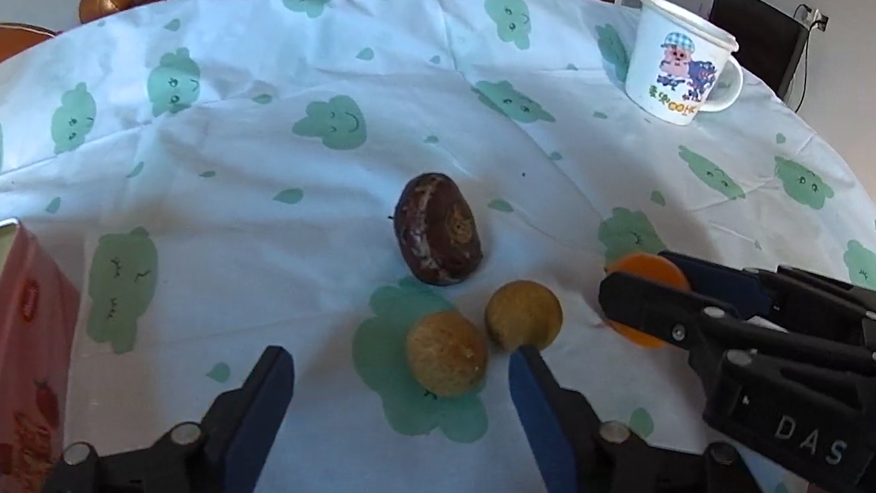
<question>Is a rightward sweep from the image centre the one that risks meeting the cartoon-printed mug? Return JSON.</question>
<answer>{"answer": "yes"}</answer>
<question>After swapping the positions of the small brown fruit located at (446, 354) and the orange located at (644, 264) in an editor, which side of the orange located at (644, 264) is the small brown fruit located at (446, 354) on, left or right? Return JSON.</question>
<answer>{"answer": "right"}</answer>
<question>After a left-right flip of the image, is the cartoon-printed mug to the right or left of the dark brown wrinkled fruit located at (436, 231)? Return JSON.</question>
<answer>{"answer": "left"}</answer>
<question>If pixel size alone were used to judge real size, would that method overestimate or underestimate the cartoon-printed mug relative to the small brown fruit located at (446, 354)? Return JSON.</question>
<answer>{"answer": "underestimate"}</answer>
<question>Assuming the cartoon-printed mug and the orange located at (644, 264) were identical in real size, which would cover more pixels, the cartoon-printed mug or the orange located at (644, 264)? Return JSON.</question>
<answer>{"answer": "the orange"}</answer>
